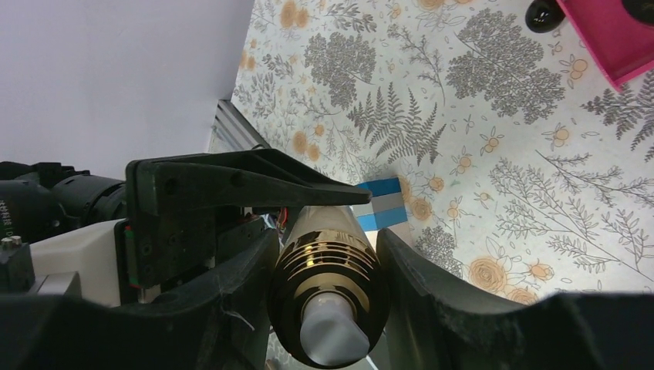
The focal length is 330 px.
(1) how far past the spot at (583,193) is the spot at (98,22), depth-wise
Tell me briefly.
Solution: Approximately 261 mm.
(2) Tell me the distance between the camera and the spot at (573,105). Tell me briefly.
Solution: Looks like 295 mm.
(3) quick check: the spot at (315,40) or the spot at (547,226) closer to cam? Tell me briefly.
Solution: The spot at (547,226), I think.
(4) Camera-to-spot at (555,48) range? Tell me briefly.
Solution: Depth: 300 mm.
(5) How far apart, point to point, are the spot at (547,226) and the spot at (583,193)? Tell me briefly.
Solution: Roughly 44 mm.
